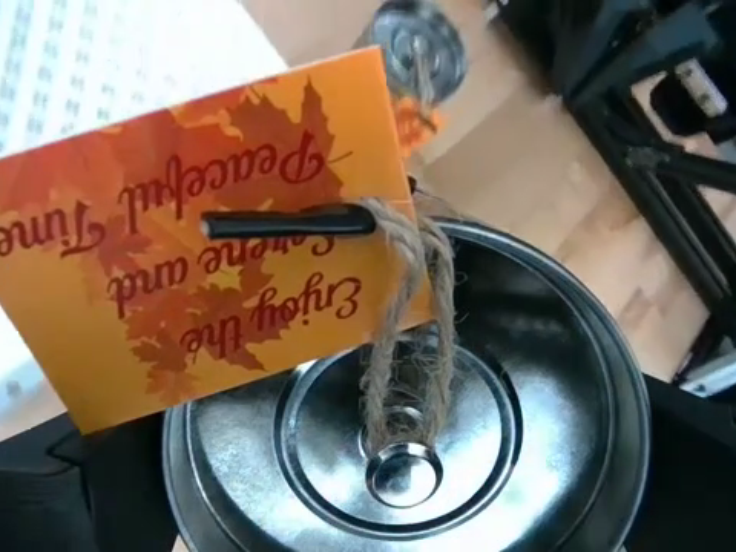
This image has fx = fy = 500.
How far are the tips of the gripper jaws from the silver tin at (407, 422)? 3.2 cm
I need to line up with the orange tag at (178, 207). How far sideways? left 3.0 cm
